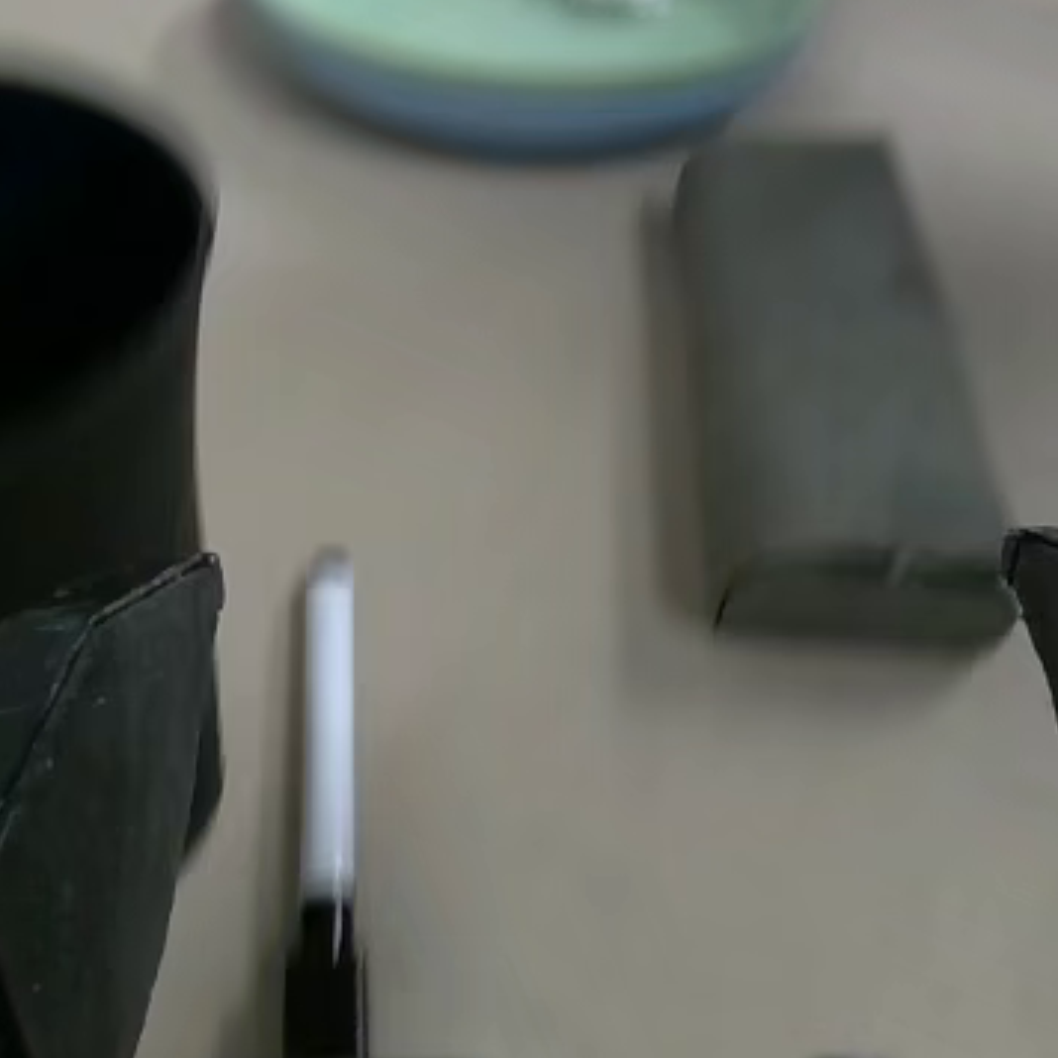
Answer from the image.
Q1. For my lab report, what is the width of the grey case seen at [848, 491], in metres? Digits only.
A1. 0.060

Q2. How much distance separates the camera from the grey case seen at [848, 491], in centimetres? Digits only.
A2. 23.5

